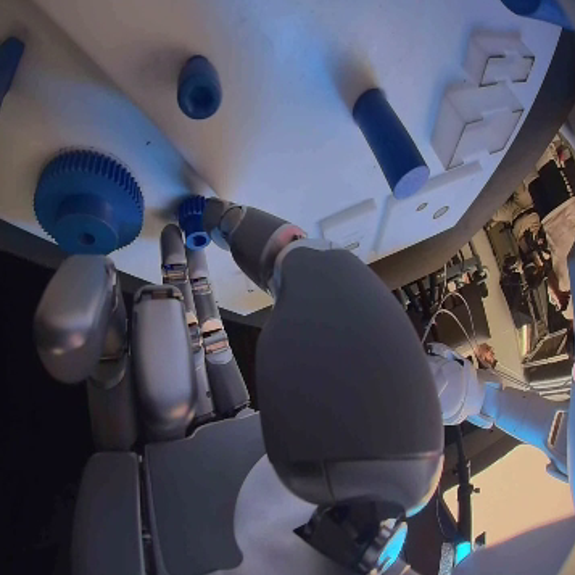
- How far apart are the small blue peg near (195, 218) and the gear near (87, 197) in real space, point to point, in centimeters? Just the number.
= 6.0
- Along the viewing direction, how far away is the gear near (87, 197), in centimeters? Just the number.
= 7.0
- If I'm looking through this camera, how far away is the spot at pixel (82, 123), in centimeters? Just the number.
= 5.4
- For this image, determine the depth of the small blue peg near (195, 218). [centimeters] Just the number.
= 11.6
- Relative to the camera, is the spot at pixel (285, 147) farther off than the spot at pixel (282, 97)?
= Yes.
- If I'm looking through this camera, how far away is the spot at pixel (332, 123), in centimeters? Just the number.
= 9.9
